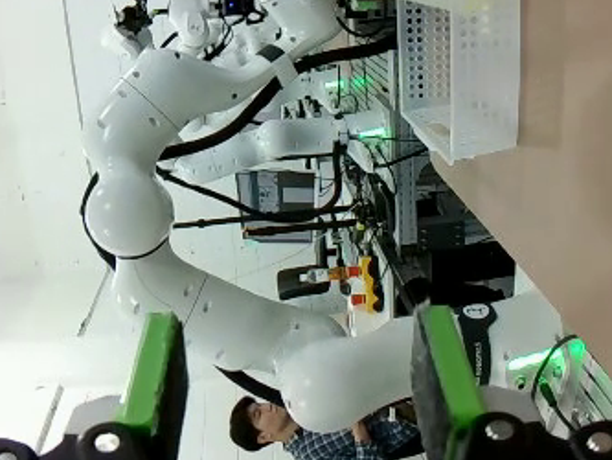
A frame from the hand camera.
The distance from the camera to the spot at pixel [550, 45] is 547 mm.
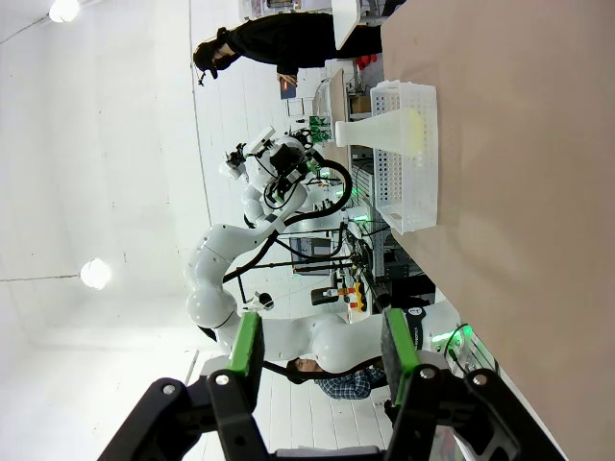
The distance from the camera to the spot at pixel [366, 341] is 805 mm.
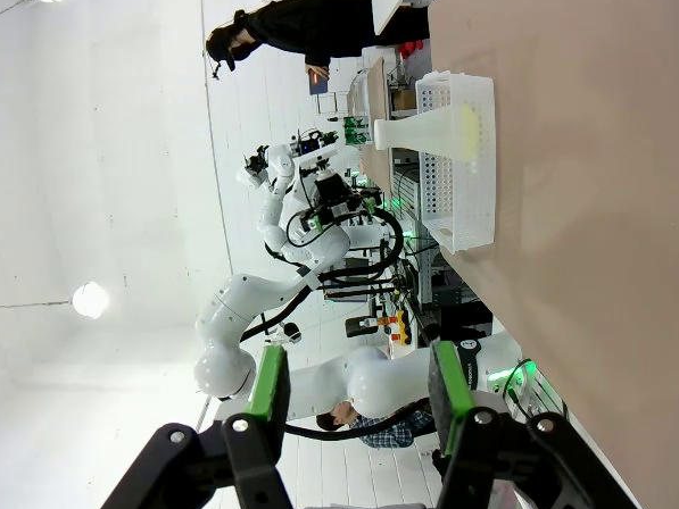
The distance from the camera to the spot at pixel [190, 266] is 4299 mm.
